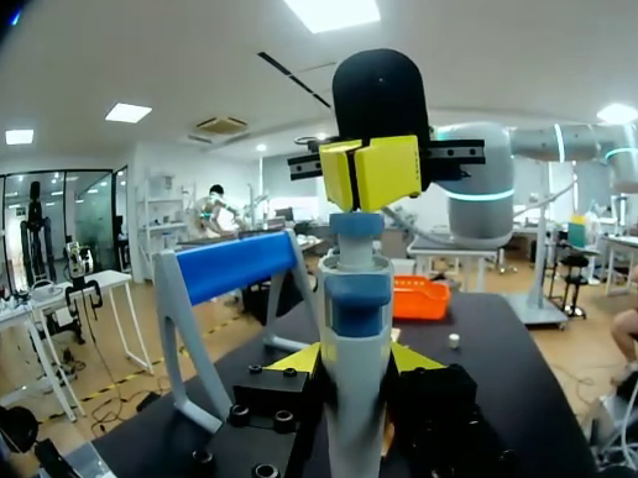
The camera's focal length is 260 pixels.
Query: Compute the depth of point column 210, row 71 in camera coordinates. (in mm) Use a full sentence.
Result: The camera is separated from point column 210, row 71 by 2211 mm.
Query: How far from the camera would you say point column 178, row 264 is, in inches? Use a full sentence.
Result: The z-distance from the camera to point column 178, row 264 is 11.1 in.
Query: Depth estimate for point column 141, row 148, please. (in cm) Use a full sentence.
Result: Point column 141, row 148 appears at a camera distance of 381.4 cm.
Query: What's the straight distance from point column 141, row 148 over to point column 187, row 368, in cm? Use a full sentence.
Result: A straight line from point column 141, row 148 to point column 187, row 368 would be 409.5 cm long.
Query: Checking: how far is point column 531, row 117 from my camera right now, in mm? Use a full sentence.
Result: Relative to the camera, point column 531, row 117 sits at a depth of 2780 mm.
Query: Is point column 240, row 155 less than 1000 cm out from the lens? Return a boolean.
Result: true
